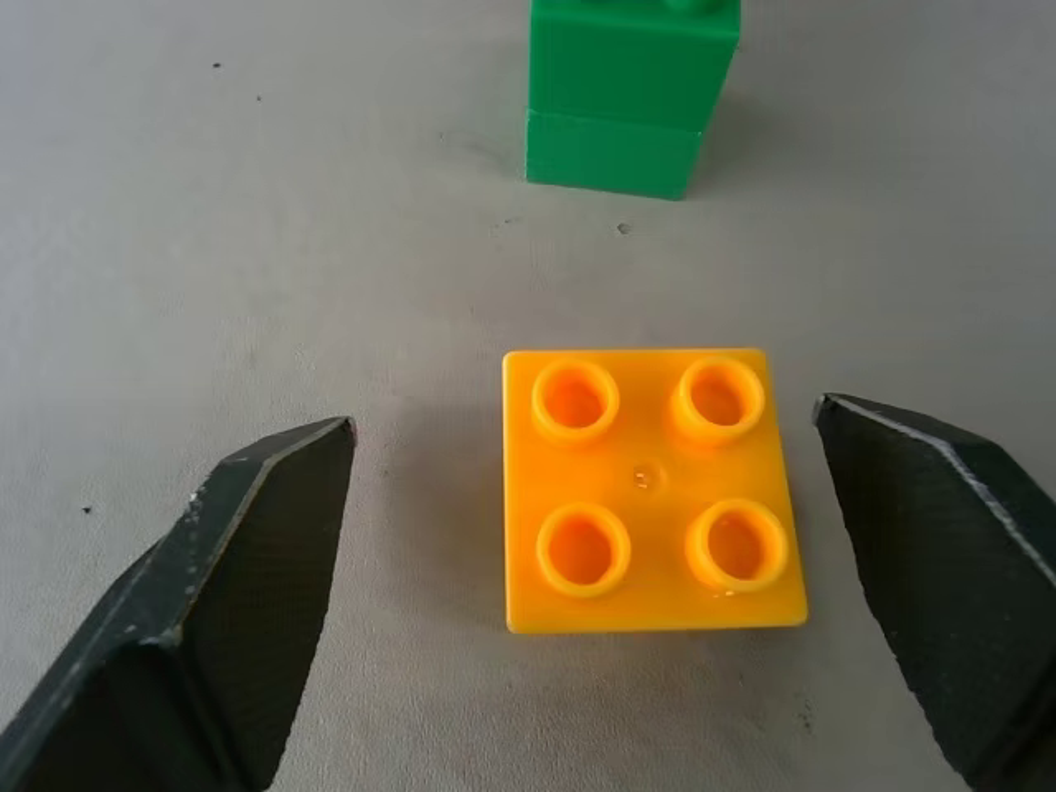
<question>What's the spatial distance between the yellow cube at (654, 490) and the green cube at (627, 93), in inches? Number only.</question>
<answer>2.6</answer>
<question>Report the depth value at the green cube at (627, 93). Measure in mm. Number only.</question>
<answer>107</answer>
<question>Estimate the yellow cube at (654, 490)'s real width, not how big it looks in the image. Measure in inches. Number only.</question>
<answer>1.5</answer>
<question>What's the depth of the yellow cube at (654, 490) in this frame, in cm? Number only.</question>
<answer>8.6</answer>
